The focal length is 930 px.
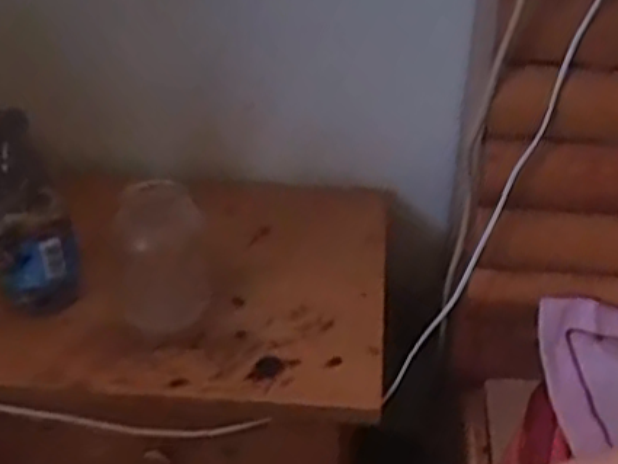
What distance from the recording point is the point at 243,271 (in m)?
0.907

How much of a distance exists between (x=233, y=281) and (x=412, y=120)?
23.4 cm

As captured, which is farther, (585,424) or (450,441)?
(450,441)

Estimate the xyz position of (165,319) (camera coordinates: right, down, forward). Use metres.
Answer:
(-0.129, 0.078, 0.838)

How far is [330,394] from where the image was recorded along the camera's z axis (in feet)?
2.596

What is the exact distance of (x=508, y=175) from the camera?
704mm

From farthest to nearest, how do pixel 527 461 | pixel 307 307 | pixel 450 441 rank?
pixel 450 441
pixel 307 307
pixel 527 461

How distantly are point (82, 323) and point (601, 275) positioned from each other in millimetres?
447

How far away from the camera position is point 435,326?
2.864 ft

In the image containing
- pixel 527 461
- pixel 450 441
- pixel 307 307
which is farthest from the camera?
pixel 450 441

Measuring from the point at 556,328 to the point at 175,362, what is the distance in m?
0.326

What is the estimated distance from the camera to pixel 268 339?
2.701ft

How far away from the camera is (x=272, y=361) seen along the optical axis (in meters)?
0.826

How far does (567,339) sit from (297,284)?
0.836 feet

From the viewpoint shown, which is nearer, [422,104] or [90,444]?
[90,444]

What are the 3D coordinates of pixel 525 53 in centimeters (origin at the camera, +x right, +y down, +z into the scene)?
(16.3, -13.5, 70.0)

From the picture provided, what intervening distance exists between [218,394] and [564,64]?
382 millimetres

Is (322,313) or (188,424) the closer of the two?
(188,424)

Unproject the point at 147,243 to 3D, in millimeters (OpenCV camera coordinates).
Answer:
(-135, 10, 785)

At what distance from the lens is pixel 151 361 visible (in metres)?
0.798

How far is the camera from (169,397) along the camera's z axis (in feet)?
2.563

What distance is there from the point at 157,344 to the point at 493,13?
41.4 cm

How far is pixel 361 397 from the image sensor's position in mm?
782
